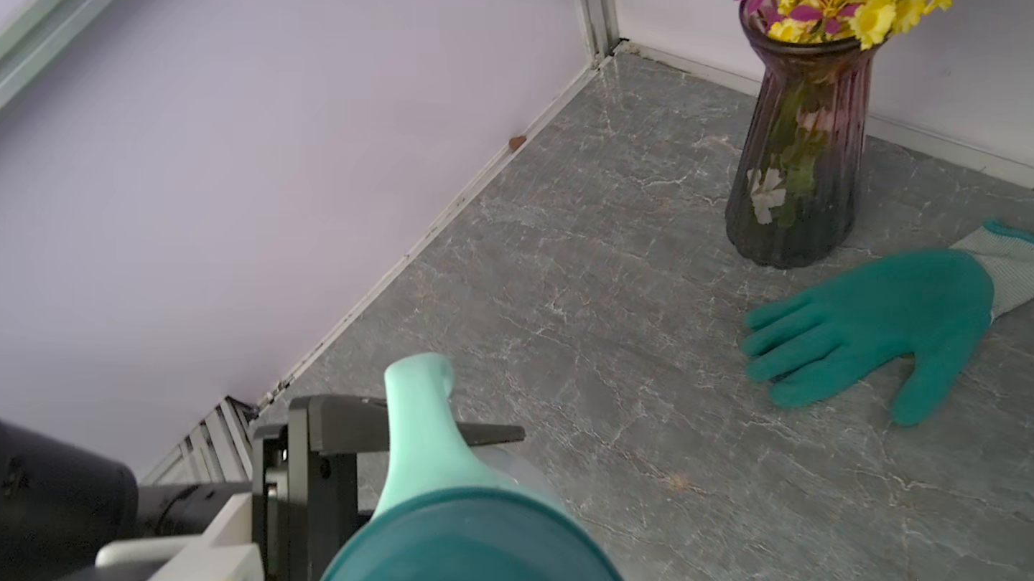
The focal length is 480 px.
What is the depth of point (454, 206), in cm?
68.6
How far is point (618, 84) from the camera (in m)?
0.628
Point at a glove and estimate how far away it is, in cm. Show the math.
Location: (919, 304)
Edge pixels: (887, 257), (944, 397)
Size in the image = √((944 − 887)² + (397 − 257)²) = 151 px
Actual size ≈ 11.5 cm
Depth = focal length × actual size / size in the image = 480 × 11.5 / 151 = 36.6 cm
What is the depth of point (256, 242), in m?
0.571
